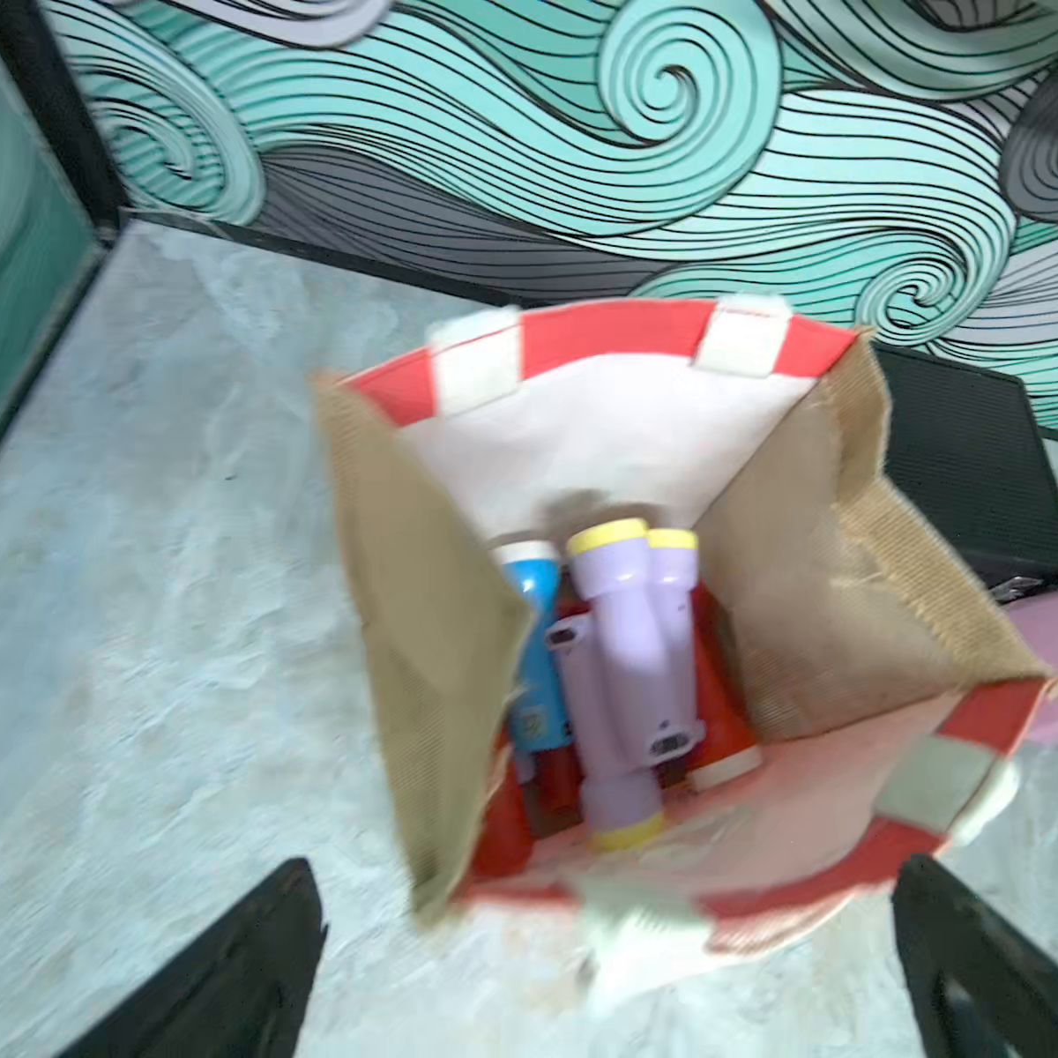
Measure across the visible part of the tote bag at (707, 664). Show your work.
Real span: about 22.3 cm
Edges: (633, 299), (765, 950)
Span in the image = sqrt((765 - 633)^2 + (950 - 299)^2) = 664 px
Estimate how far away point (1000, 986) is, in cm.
6.9
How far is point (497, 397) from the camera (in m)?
0.247
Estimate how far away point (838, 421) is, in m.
0.282
